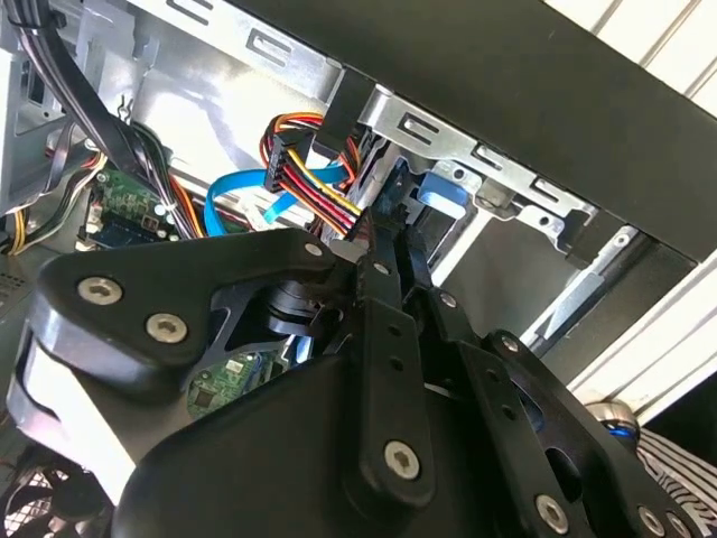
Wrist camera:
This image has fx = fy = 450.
**Question:** Is point column 701, row 302 nearer than 78 cm to the camera or not?
**Answer:** yes

**Question:** Work out which of point column 674, row 516 and point column 348, row 495 is closer to the camera.
**Answer:** Comparing point column 674, row 516 and point column 348, row 495, the smaller distance from the camera belongs to point column 348, row 495.

**Question:** Can you measure point column 674, row 516 to point column 348, row 495?
**Answer:** Going straight from point column 674, row 516 to point column 348, row 495 covers 6.8 cm.

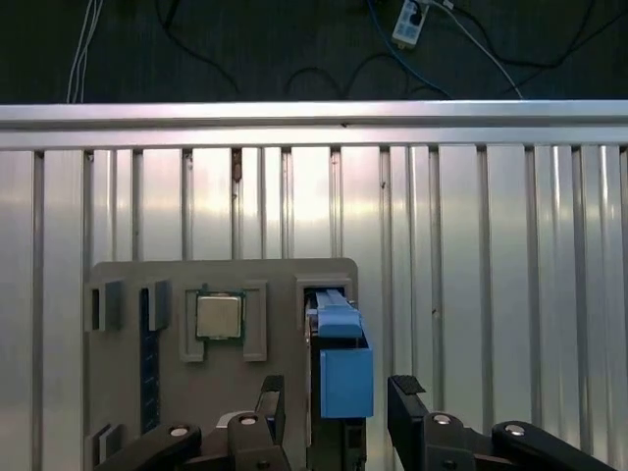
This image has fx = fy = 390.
**Question:** Is point column 265, row 78 nearer than 160 cm to the camera or not?
**Answer:** yes

**Question:** Work out which of point column 425, row 439 and point column 92, row 221 is closer to the camera.
**Answer:** Comparing point column 425, row 439 and point column 92, row 221, the smaller distance from the camera belongs to point column 425, row 439.

**Question:** Can you measure point column 407, row 255 to point column 92, row 221?
**Answer:** Going straight from point column 407, row 255 to point column 92, row 221 covers 25.6 cm.

